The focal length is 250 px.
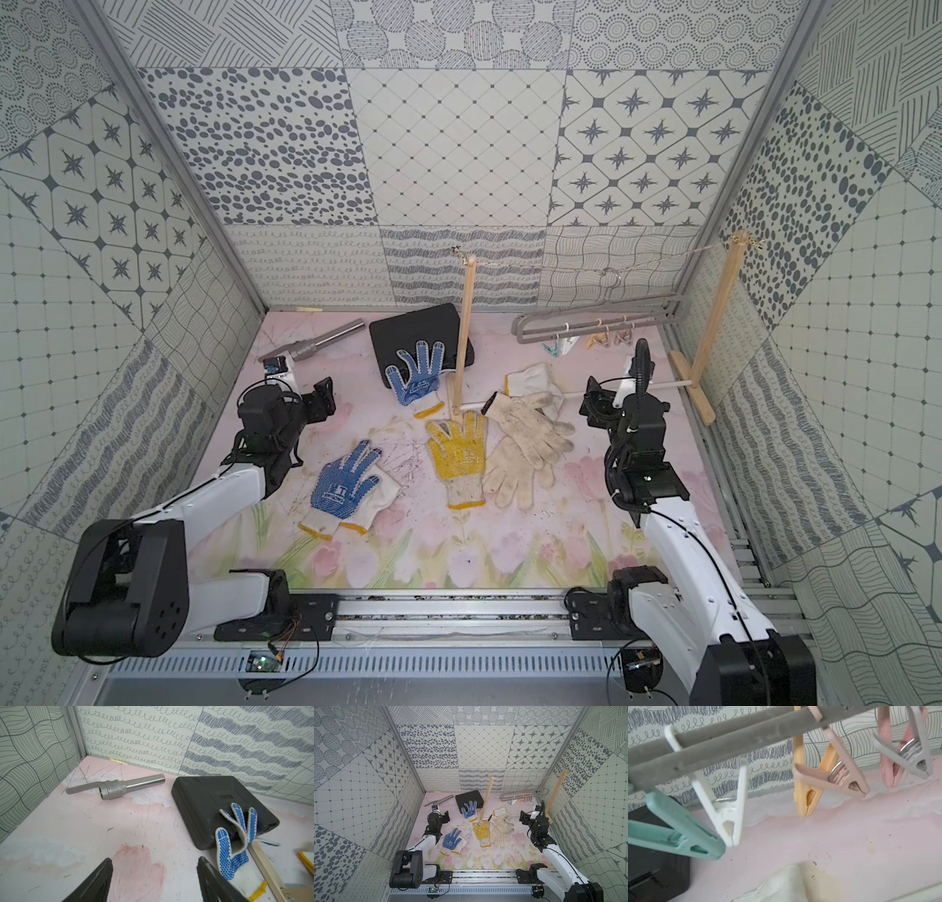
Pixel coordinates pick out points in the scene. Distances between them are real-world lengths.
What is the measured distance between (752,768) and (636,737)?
20.7 cm

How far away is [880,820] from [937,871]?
0.396ft

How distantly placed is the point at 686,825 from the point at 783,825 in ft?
1.003

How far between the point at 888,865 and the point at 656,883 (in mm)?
330

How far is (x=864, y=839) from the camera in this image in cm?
37.9

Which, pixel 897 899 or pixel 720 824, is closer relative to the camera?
pixel 720 824

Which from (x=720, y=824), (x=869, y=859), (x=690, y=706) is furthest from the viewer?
(x=690, y=706)

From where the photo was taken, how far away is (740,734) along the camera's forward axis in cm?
14.1

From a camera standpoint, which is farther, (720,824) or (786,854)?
(786,854)

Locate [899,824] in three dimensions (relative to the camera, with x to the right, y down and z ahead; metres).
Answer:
(0.184, 0.031, 0.371)

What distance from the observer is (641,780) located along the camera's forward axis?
0.149 metres

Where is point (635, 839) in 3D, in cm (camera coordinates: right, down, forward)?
(-8.3, 2.0, 17.3)

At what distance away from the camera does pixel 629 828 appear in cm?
17.7

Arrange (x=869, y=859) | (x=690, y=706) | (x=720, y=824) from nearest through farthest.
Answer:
(x=720, y=824) → (x=869, y=859) → (x=690, y=706)

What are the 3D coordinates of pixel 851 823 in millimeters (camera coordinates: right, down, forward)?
(114, 30, 414)

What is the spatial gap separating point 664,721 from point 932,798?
1.615 feet

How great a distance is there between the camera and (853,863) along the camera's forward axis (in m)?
0.358

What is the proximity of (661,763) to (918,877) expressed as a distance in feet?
0.995

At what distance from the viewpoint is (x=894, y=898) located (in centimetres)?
29.7

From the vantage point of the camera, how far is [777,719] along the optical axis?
5.43 inches

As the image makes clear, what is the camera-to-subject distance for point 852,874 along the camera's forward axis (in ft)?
1.133

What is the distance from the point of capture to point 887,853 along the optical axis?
347 mm
